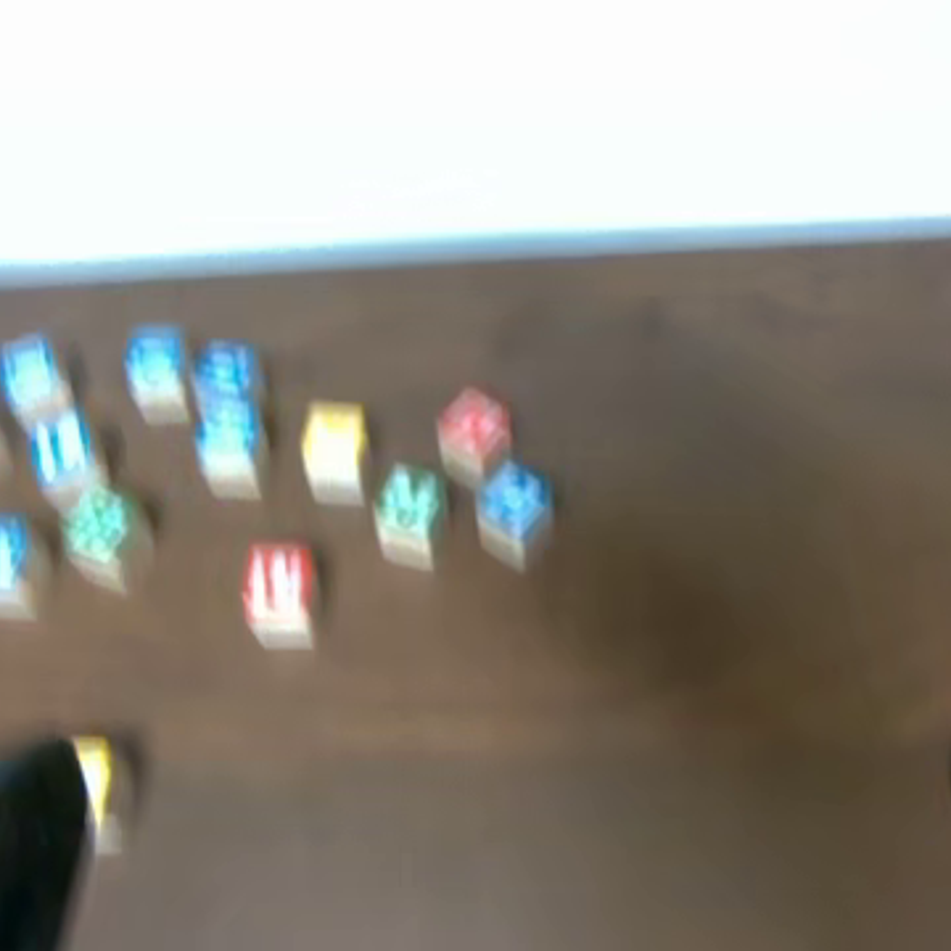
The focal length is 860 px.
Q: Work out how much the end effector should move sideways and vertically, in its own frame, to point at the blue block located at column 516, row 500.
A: It's 1.0 cm to the right and 12.8 cm down in the gripper's frame.
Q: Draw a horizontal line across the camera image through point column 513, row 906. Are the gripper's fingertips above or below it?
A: The gripper's fingertips appear above point column 513, row 906 in the camera image.
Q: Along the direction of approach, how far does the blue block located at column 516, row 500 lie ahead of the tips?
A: It's 32.8 cm.
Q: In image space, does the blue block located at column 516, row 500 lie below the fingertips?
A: No.
